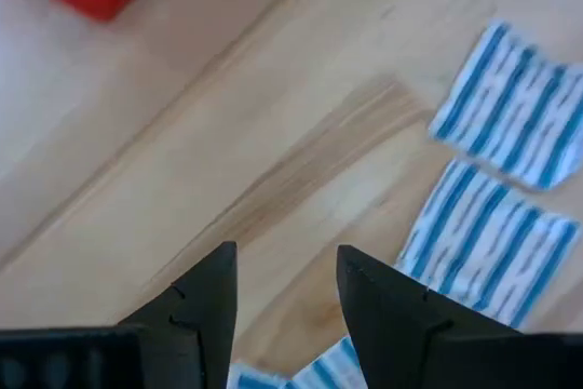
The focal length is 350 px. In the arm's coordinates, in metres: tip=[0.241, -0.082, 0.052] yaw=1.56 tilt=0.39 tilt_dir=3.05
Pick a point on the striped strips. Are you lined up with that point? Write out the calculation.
Striped strips: pixel (488, 232)
Where the gripper would land: (278, 244)
Offset right in the picture ≈ 0.094 m
Offset up in the picture ≈ 0.006 m
Picture right, in the arm's axes = (cos(yaw), sin(yaw)) = (cos(1.56), sin(1.56)) = (0.011, 1.000)
Picture up, in the arm's axes = (-sin(yaw), cos(yaw)) = (-1.000, 0.011)
Move = offset right · picture right + offset up · picture up = 0.094 · (0.011, 1.000) + 0.006 · (-1.000, 0.011) = (-0.005, 0.094) m
Target = tip + move = (0.241, -0.082) + (-0.005, 0.094) = (0.236, 0.012) m
Distance to move = √((-0.005)² + 0.094²) = 0.094 m
Lined up (within 0.02 m)? 0.094 ≥ 0.02, so no
